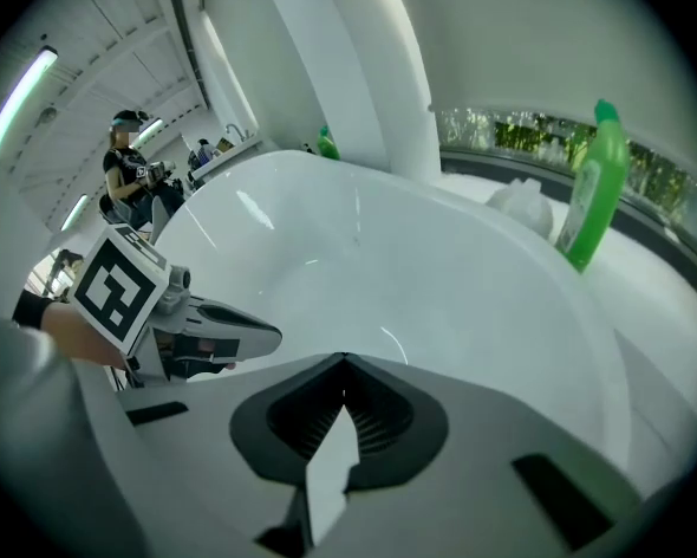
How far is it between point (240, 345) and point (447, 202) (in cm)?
28.1

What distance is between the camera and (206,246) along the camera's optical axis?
68.2 centimetres

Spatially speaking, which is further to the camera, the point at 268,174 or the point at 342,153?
the point at 268,174

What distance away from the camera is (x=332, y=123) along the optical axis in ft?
1.222

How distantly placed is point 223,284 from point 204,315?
0.725 metres

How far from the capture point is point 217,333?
0.128 meters

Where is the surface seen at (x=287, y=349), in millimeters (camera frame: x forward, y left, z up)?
(605, 218, -256)

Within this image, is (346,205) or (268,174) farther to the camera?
(268,174)

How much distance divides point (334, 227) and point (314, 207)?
13.8 centimetres

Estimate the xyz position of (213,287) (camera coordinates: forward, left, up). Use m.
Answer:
(0.693, 0.613, -0.046)

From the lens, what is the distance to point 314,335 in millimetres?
603

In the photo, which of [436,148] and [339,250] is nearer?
[436,148]

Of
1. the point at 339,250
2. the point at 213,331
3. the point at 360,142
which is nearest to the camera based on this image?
the point at 213,331

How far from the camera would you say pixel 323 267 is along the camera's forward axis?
0.747m

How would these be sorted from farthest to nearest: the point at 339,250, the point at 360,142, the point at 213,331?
1. the point at 339,250
2. the point at 360,142
3. the point at 213,331

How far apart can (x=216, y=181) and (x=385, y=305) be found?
94.8cm

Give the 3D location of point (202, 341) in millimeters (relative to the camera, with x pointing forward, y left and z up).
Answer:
(117, 117, -52)

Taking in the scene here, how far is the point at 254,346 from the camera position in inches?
6.29

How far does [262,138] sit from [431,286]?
1238 mm

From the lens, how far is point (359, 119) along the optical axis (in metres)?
0.302

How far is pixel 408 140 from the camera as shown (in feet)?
1.059

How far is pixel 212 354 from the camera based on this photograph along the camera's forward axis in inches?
4.97

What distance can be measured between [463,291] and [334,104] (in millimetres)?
476
